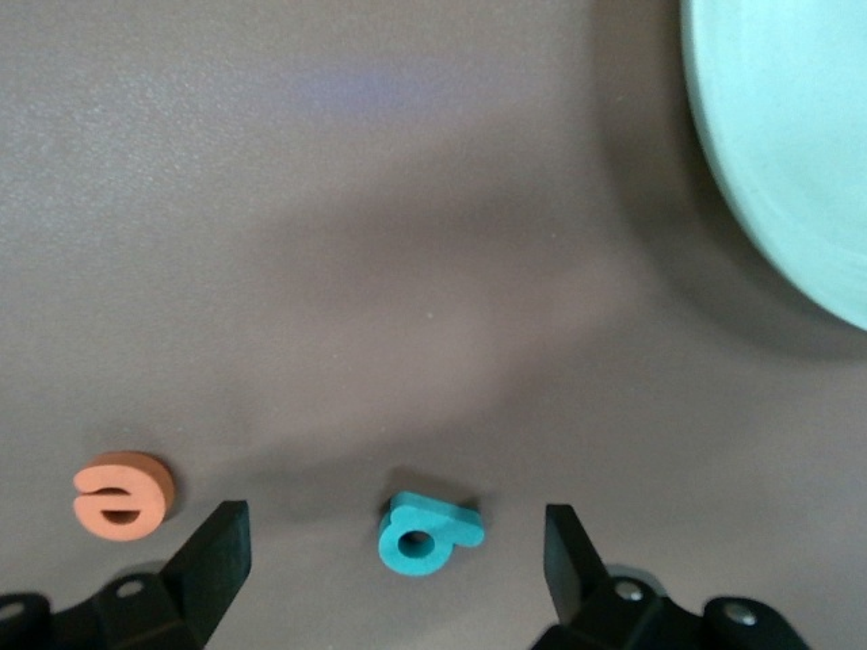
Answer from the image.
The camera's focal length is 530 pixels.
**Left or right of the claw is the blue plate at x=775, y=68?**
right

**If you want to line up with the orange letter at x=125, y=500, is it a left or a right move?**
left

